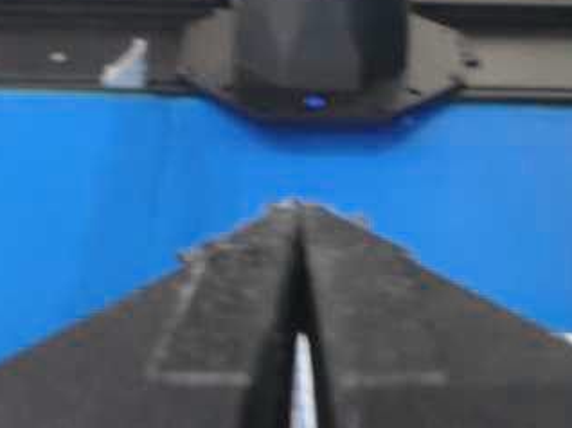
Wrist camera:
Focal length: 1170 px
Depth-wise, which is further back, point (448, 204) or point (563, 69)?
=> point (563, 69)
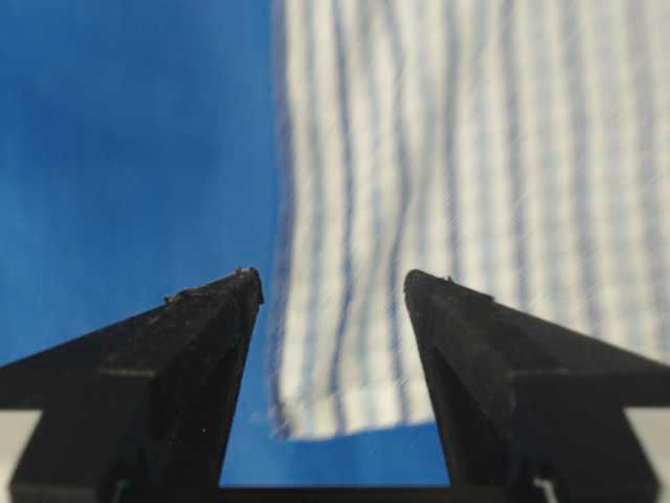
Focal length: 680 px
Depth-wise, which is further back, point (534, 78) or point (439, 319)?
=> point (534, 78)
